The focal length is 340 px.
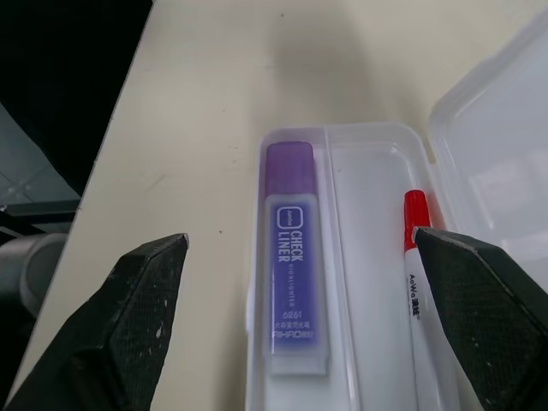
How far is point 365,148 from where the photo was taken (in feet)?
0.606

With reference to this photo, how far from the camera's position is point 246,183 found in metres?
0.180

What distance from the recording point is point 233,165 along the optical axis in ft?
0.614

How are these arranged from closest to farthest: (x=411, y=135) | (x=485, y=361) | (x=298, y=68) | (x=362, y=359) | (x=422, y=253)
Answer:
(x=485, y=361) < (x=422, y=253) < (x=362, y=359) < (x=411, y=135) < (x=298, y=68)

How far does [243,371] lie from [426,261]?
0.083 metres

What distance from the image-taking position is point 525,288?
6.3cm

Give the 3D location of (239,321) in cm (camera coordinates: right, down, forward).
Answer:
(-1.3, 4.9, 14.3)

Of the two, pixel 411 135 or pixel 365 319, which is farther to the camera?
pixel 411 135

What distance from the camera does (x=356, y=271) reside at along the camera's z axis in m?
0.149

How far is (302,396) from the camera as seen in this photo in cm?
12.4

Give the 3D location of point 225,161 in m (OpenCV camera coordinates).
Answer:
(-0.025, -0.024, 0.189)

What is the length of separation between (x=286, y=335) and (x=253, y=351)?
16 mm

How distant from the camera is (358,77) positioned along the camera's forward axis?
0.222m

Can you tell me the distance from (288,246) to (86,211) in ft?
0.360

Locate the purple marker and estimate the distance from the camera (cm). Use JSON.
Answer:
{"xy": [295, 274], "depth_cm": 13.6}

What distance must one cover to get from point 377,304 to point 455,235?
0.207ft

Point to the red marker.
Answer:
[414, 258]

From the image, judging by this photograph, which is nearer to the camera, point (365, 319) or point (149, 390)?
point (149, 390)

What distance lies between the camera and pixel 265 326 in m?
0.128
